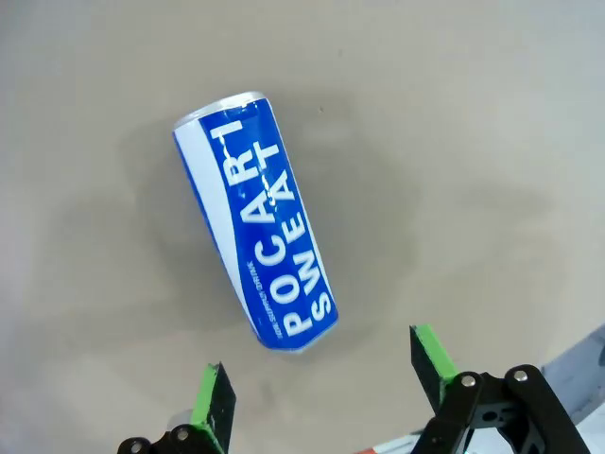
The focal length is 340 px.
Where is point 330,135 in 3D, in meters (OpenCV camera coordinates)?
(0.020, -0.060, 0.204)

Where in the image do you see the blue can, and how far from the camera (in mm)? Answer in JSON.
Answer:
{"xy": [257, 220], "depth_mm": 159}

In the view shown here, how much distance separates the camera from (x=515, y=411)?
8.4 centimetres

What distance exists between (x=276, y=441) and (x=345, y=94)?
27.9cm

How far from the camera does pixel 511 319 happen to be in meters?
0.305

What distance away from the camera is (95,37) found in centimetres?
15.1

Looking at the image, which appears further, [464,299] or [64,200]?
[464,299]

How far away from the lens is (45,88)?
0.150m

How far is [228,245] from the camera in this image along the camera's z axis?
0.530ft

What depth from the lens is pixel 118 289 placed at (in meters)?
0.194

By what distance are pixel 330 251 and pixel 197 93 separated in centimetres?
12.9

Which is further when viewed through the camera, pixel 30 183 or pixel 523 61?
pixel 523 61

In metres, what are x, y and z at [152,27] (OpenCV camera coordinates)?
(-0.083, -0.118, 0.159)

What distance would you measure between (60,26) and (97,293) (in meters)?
0.170

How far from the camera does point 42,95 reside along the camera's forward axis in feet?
0.493

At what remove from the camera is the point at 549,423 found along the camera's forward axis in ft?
0.226

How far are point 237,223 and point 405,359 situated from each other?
0.201 m

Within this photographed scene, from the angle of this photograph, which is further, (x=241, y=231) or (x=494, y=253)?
(x=494, y=253)
